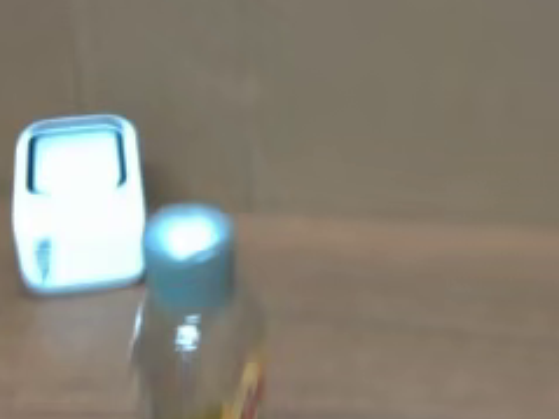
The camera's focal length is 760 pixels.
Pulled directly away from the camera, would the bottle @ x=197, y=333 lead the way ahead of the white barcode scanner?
No.
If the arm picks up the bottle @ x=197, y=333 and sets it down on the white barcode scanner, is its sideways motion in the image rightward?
No.
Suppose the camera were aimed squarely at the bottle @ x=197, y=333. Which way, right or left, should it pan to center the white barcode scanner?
Left.
